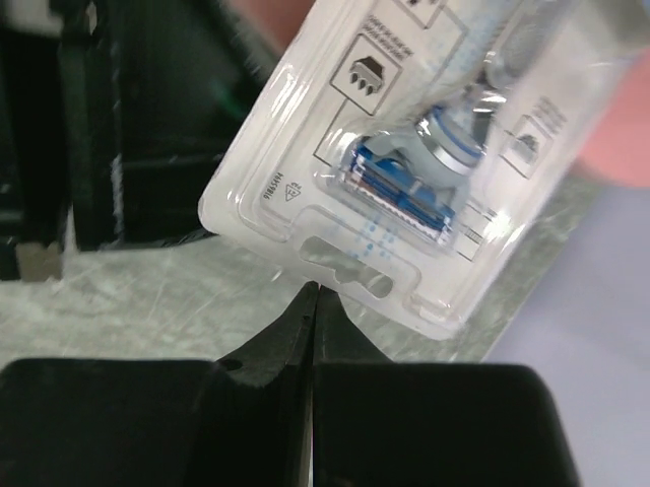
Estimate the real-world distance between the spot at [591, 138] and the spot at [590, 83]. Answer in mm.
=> 21
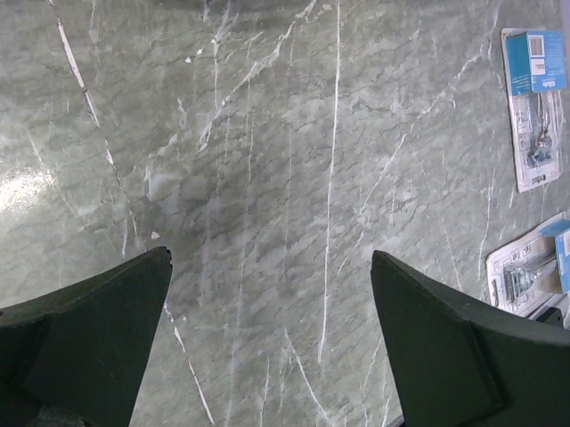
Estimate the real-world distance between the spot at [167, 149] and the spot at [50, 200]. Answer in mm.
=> 75
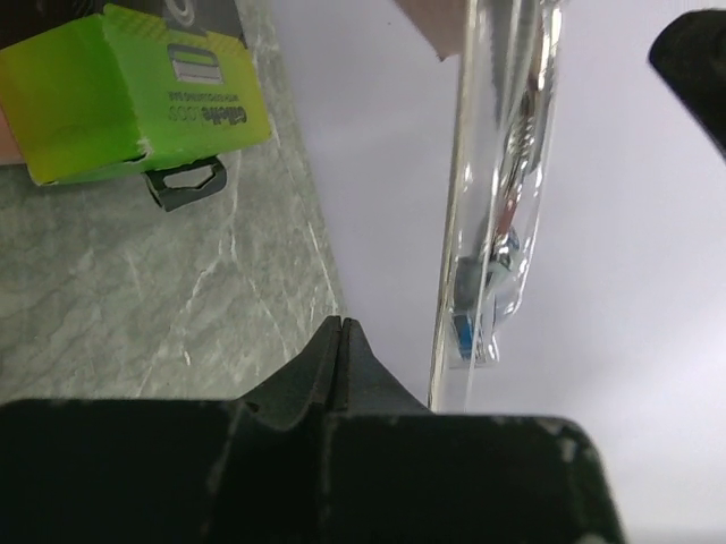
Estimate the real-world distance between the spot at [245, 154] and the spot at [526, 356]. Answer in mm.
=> 409
